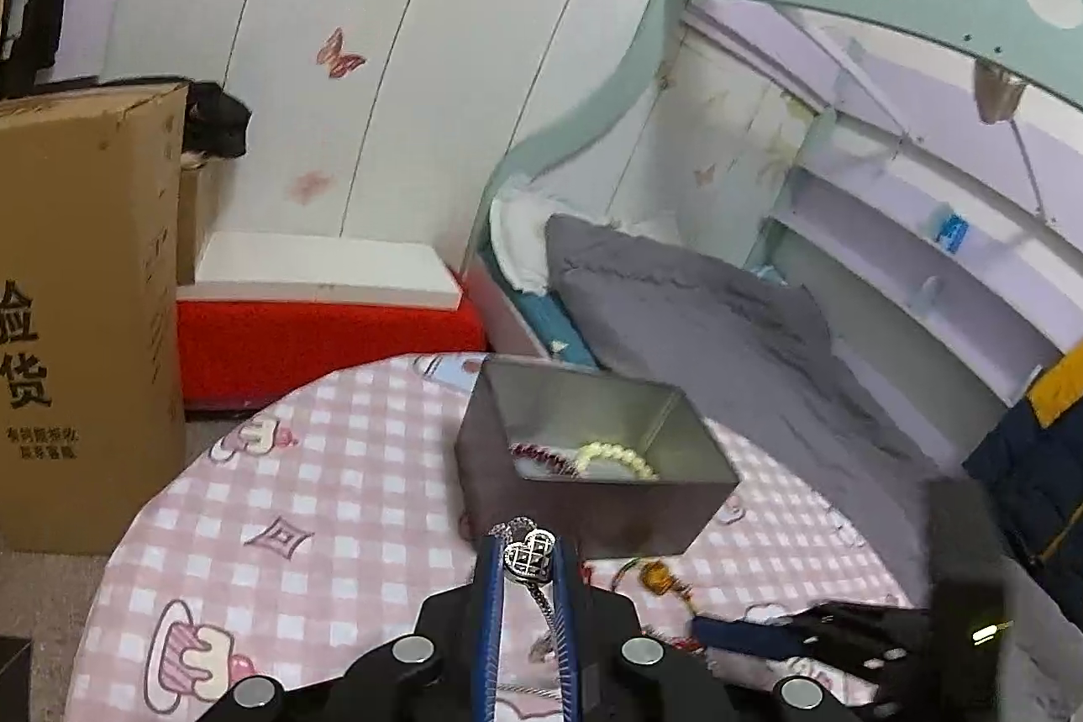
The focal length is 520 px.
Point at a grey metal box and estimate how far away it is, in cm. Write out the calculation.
Location: (540, 402)
Edge pixels: (457, 438), (732, 492)
Size in pixels = sqrt((732 - 457)^2 + (492 - 438)^2) = 280 px
Real size ≈ 16.2 cm
Depth = focal length * real size / size in pixels = 520 * 16.2 / 280 = 30.1 cm
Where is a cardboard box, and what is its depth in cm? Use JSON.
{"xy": [199, 181], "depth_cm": 78.6}
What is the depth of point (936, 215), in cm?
115.9
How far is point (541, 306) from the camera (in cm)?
120.1
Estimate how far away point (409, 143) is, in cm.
118.7
